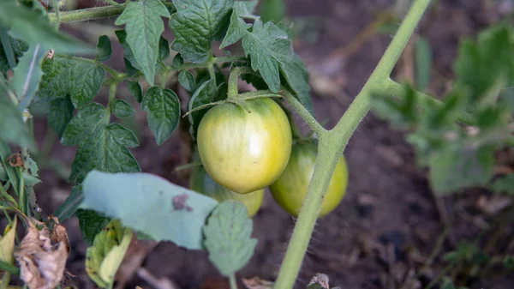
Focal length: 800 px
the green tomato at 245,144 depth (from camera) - 47.7 centimeters.
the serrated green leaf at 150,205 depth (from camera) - 43.6 centimeters.
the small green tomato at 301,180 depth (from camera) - 54.0 centimeters.
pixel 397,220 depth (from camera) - 72.7 centimeters.
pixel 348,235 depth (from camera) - 71.1 centimeters.
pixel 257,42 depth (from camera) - 48.7 centimeters.
